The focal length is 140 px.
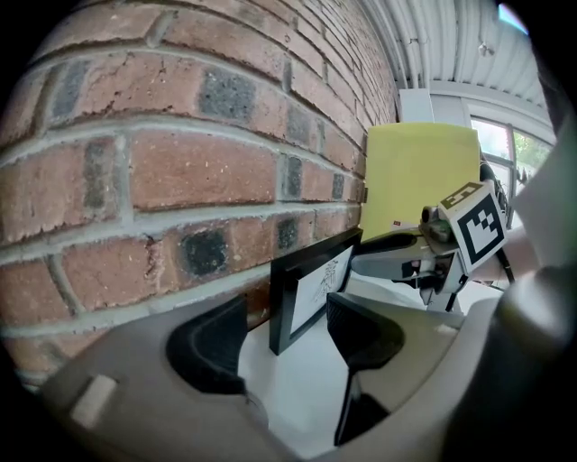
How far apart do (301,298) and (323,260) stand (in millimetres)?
38

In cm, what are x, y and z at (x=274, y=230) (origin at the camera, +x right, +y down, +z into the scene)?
(-1.3, 0.1, 13.2)

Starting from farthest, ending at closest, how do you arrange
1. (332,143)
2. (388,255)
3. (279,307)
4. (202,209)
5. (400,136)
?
(400,136) → (332,143) → (388,255) → (279,307) → (202,209)

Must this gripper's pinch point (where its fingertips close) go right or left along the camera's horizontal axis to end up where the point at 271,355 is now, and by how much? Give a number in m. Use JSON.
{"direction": "left", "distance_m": 0.024}

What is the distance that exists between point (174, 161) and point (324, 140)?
0.543 ft

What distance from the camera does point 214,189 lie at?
84 mm

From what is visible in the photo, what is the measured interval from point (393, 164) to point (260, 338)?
0.37 metres

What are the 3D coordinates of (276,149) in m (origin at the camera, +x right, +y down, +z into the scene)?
(-0.010, -0.072, 0.110)

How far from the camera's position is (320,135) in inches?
5.81

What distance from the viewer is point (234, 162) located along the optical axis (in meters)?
0.09

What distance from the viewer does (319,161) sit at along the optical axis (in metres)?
0.16

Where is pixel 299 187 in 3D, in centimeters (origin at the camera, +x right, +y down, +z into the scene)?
(1.3, -4.6, 14.3)

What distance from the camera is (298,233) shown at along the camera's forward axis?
16.0 cm

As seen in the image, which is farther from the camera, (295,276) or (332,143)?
(332,143)

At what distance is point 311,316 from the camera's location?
13.1cm

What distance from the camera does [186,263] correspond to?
80 mm

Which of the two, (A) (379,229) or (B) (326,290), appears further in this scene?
(A) (379,229)

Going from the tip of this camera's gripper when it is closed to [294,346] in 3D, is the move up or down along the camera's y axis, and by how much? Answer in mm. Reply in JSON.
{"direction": "down", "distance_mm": 74}

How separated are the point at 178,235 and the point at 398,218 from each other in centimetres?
34.4

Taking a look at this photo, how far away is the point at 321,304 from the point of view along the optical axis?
13.1 centimetres

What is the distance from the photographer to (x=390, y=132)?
0.685 ft

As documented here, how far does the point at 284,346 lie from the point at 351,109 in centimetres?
37.2

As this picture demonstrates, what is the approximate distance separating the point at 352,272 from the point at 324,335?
0.552 ft

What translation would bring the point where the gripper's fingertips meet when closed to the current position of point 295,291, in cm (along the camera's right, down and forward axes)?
(-0.1, 0.0, 0.4)

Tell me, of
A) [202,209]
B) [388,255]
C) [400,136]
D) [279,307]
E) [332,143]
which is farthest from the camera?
[400,136]

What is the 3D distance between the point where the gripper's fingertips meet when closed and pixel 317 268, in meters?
0.03

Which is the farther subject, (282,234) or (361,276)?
(361,276)
